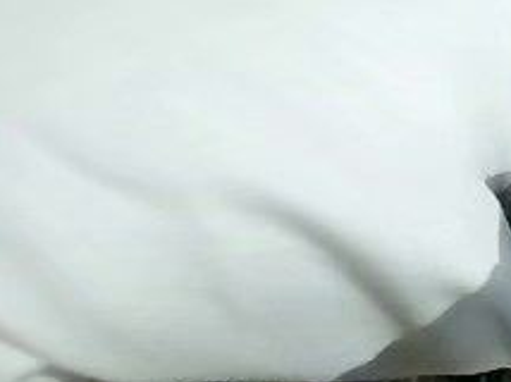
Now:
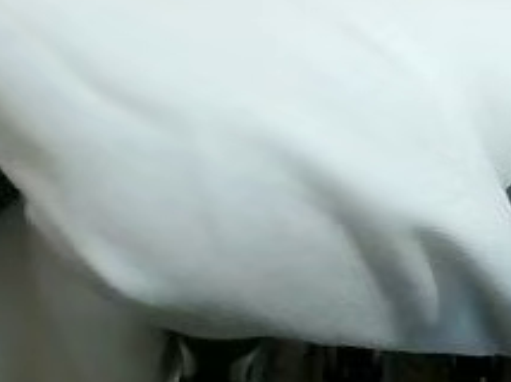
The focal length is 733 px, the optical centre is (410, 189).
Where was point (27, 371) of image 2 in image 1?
out of view
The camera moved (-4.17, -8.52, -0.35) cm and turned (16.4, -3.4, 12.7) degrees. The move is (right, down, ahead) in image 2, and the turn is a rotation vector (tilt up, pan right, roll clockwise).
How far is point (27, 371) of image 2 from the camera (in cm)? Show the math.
In image 1: out of view, so can't triangulate
Depth ≈ 9.6 cm
